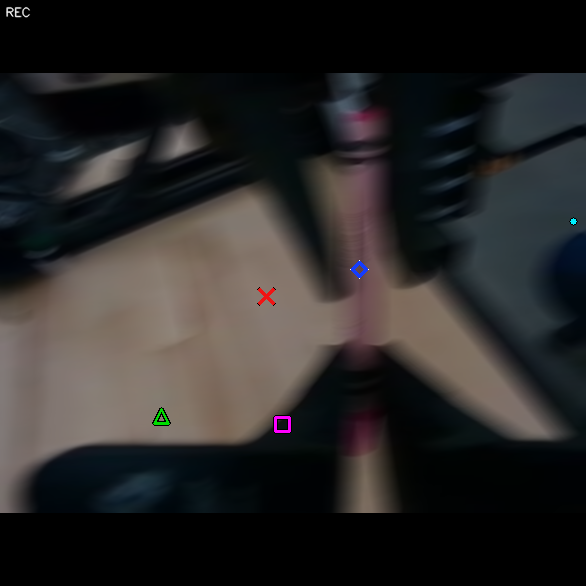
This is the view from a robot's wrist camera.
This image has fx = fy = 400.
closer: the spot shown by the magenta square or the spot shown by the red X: spot shown by the magenta square
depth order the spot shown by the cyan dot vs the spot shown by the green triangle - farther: spot shown by the cyan dot
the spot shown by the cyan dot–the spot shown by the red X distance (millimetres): 1468
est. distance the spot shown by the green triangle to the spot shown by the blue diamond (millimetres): 239
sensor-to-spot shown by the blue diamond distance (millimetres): 105
